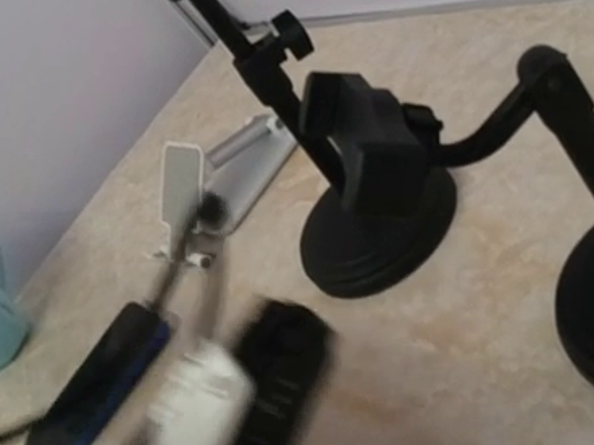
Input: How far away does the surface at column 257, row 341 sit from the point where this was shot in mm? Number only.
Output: 248
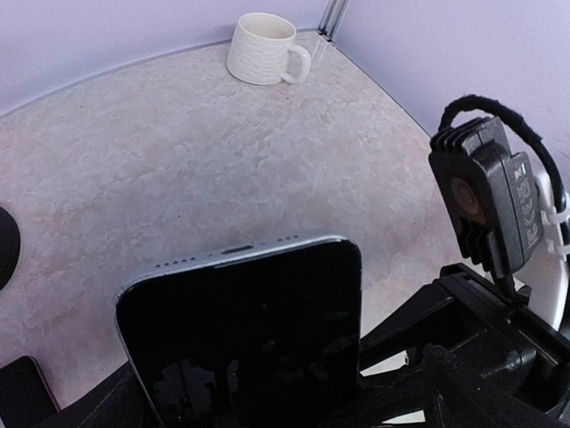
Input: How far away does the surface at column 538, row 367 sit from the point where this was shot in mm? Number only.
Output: 81
